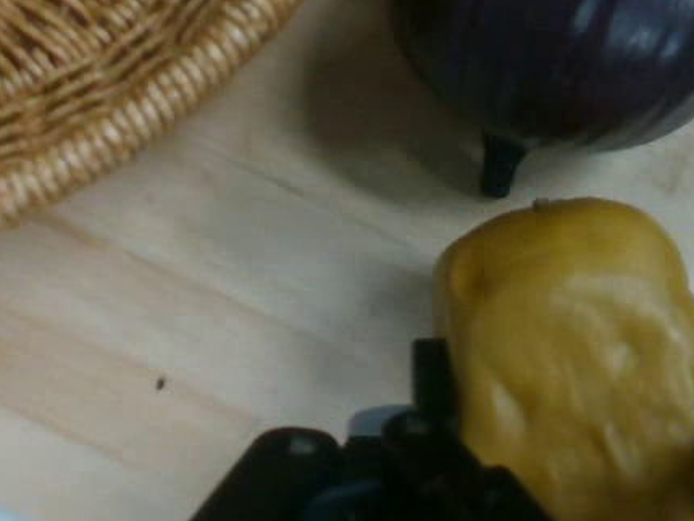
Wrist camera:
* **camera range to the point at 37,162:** 0.175 meters
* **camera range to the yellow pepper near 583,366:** 0.154 meters
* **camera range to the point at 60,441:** 0.248 meters
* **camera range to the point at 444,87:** 0.205 meters
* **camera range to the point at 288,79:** 0.251 meters
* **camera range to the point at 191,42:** 0.178 meters
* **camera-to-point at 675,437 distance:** 0.150 meters
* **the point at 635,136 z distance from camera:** 0.202 meters
